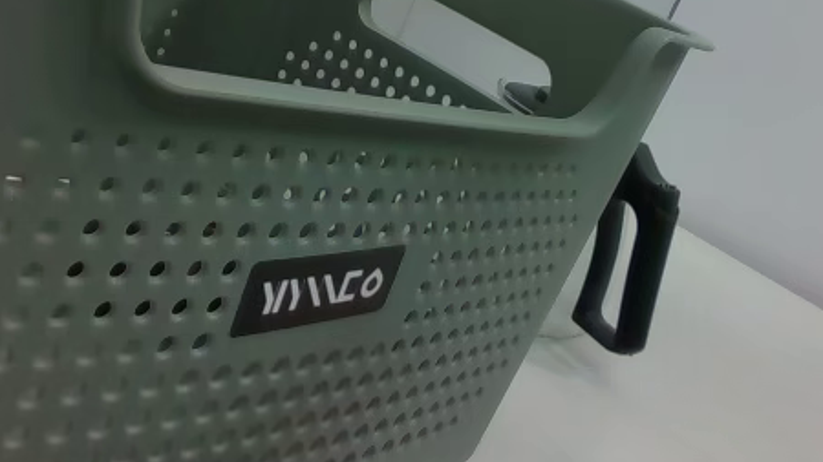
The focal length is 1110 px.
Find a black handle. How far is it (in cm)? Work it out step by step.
Pixel: (653, 199)
Edge pixels: (604, 346), (655, 163)
Size in pixels = √((655 − 604)² + (346 − 163)²) = 190 px
True size ≈ 10.0 cm
Distance = focal length × true size / size in pixels = 1110 × 10.0 / 190 = 58.4 cm
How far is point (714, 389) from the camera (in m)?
0.649
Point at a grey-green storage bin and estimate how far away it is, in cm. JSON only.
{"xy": [114, 333], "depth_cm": 25.1}
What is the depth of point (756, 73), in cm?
95.5
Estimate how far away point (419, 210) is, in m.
0.312
